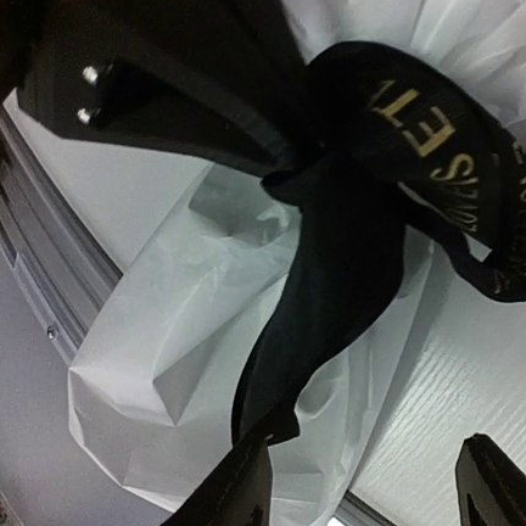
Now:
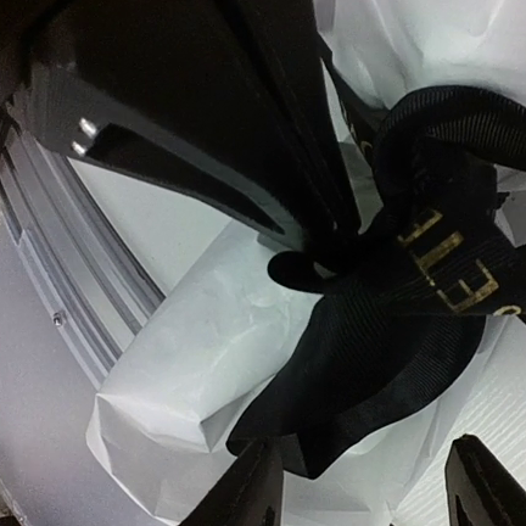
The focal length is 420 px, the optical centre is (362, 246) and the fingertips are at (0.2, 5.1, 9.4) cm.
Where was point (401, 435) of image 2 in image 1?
[342, 389]
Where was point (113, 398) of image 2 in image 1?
[83, 371]
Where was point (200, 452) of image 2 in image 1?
[165, 425]
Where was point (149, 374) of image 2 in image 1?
[112, 343]
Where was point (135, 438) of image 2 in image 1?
[106, 412]
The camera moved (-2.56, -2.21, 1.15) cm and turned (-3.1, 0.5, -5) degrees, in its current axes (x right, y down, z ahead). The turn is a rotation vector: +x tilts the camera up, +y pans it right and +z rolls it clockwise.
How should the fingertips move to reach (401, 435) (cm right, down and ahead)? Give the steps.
Same point in image 1: (342, 389)
Lens distortion: noticeable, but triangulation still works here
Without the rotation = (342, 389) rotated by (3.1, -0.5, 5) degrees = (327, 362)
Disparity in x = 327 - 401 = -74 px
Pixels from centre = 327 - 362 = -35 px
Depth = (focal length * move right - pixels from centre * move ahead) / disparity = (420 * (-2.56) - (-35) * 1.15) / (-74) = (-1075.2 - (-40.25)) / (-74) = -1034.95 / (-74) = 14.0 cm
Right of the camera: about 1.4 cm
Down from the camera: about 6.8 cm
From the fingertips = (right, down, depth) - fingertips = (1.4, 6.8, 14.0) - (0.2, 5.1, 9.4) = (1.2, 1.7, 4.6) cm
Is that point where the fingertips would close? no
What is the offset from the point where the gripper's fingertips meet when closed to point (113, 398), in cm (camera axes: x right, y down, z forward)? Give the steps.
Same point in image 1: (83, 371)
Lens distortion: too large to triangulate
Depth by eye: about 12.5 cm
Right of the camera: about -8.9 cm
Down from the camera: about 5.4 cm
From the fingertips = (right, down, depth) - fingertips = (-8.9, 5.4, 12.5) - (0.2, 5.1, 9.4) = (-9.1, 0.3, 3.1) cm
Is that point where the fingertips would close? no
